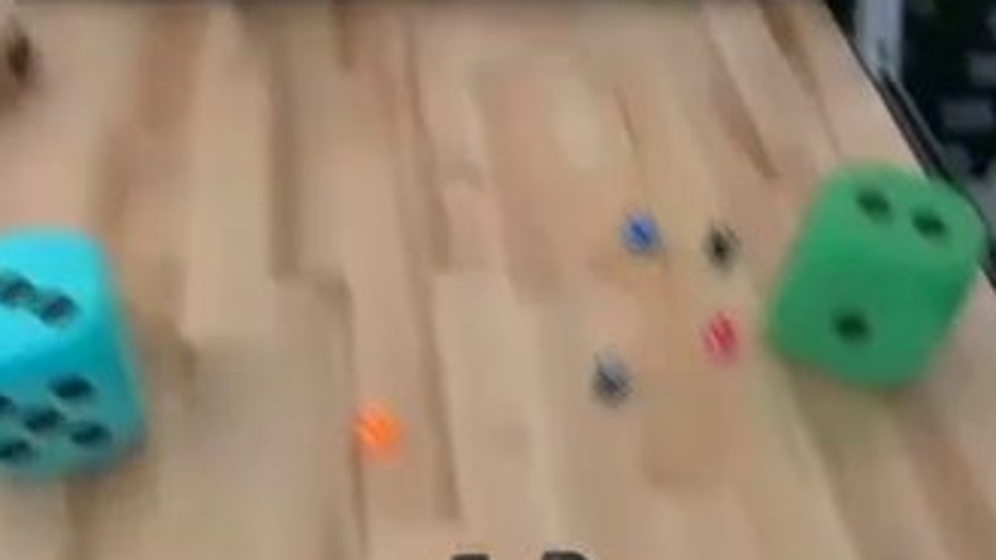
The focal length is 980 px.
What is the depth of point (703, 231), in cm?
56.9
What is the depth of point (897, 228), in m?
0.46
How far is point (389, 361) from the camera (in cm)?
49.8
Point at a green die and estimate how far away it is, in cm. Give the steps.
Location: (885, 258)
Edge pixels: (832, 373), (922, 177)
Span in the image = sqrt((922 - 832)^2 + (373 - 177)^2) = 216 px
Real span: about 10.4 cm
Distance = focal length * real span / span in the image = 980 * 10.4 / 216 = 47.2 cm
